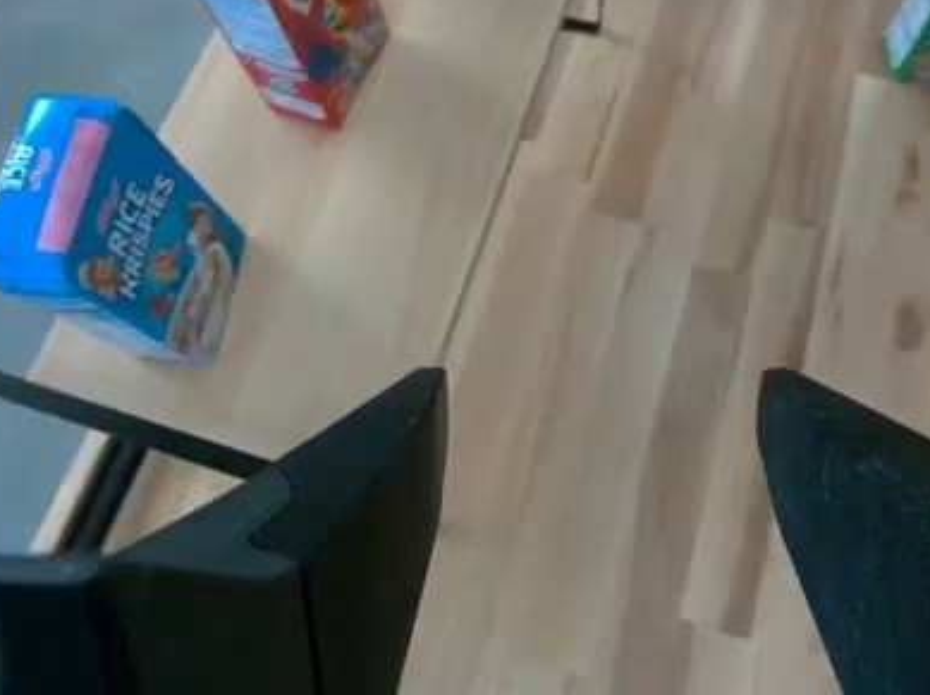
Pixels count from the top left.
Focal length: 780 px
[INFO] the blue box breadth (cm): 8
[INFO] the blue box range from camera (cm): 30
